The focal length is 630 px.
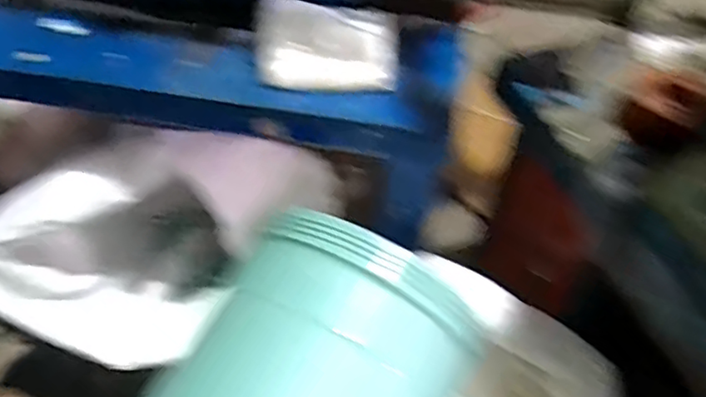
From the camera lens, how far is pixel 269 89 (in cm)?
59.7

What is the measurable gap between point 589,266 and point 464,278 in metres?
0.144

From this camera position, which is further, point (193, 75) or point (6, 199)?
point (6, 199)

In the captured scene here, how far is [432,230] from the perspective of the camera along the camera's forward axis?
113.2 cm

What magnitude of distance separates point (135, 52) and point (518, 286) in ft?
2.015

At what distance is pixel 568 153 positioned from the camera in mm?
719

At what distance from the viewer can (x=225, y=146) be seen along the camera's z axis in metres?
0.752

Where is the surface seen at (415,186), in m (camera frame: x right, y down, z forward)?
(0.069, -0.013, 0.687)

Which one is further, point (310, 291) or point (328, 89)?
point (328, 89)

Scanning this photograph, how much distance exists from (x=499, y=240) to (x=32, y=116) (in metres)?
0.833

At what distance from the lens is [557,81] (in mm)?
769

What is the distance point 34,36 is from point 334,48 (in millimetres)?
309

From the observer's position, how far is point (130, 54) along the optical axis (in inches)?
24.49

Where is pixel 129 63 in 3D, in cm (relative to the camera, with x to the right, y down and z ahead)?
(-22.1, -13.3, 61.4)

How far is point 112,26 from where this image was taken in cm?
63.6

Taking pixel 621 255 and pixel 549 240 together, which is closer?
pixel 621 255

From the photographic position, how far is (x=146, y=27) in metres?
0.637

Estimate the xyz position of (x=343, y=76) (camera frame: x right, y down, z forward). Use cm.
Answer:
(-0.9, -11.6, 59.4)

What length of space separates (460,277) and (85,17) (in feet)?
1.583

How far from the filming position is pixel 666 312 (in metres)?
0.629

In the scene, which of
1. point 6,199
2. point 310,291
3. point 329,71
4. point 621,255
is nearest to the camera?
point 310,291

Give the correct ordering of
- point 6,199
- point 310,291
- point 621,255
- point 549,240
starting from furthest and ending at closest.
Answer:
point 549,240
point 6,199
point 621,255
point 310,291

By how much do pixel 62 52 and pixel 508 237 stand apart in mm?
646
